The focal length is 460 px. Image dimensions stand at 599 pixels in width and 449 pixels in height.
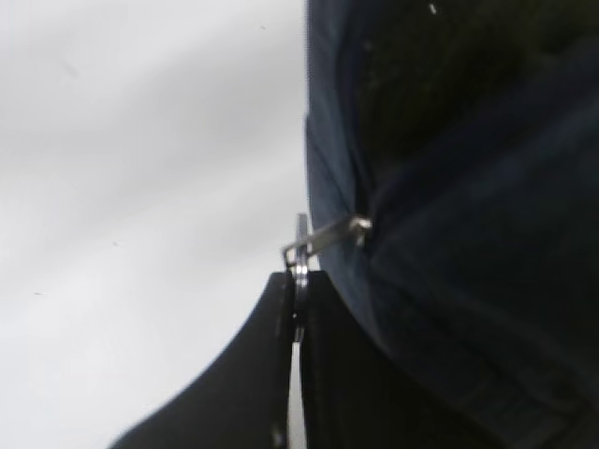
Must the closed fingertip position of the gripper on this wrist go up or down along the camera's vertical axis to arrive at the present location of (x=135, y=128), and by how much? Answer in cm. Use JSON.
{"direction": "up", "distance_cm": 7.5}

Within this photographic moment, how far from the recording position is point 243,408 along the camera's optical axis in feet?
0.213

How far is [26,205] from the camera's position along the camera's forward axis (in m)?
0.257

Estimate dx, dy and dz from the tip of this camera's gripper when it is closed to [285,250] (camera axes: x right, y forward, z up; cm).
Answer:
(-0.7, 10.9, 0.4)

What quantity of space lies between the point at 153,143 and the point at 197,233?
0.073m

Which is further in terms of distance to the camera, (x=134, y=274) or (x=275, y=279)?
(x=134, y=274)

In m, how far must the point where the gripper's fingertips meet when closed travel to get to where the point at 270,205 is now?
0.135

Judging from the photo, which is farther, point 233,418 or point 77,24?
point 77,24

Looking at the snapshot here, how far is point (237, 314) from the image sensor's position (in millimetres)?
217

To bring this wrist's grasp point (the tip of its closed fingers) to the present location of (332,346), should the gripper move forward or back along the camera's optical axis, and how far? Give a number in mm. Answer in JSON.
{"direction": "back", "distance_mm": 38}

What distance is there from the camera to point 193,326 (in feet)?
0.704

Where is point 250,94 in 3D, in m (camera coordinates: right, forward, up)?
(-0.034, 0.303, 0.075)

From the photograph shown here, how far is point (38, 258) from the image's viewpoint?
237mm

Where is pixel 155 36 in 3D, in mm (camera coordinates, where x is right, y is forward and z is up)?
(-107, 341, 127)

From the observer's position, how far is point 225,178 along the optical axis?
0.865ft

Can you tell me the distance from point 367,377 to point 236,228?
0.178m

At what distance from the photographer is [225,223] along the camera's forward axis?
247 millimetres

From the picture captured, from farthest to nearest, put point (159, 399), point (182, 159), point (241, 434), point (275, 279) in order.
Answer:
point (182, 159), point (159, 399), point (275, 279), point (241, 434)

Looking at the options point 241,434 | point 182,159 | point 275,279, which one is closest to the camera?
point 241,434

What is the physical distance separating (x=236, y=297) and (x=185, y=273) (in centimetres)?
3.0

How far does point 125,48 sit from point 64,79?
0.048 m

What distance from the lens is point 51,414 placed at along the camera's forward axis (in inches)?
7.66

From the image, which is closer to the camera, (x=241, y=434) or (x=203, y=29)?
(x=241, y=434)

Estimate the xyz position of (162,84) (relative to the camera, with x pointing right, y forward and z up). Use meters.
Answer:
(-0.094, 0.310, 0.083)

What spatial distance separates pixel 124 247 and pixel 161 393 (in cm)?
7.9

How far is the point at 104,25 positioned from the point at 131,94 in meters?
0.085

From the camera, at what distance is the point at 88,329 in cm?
21.5
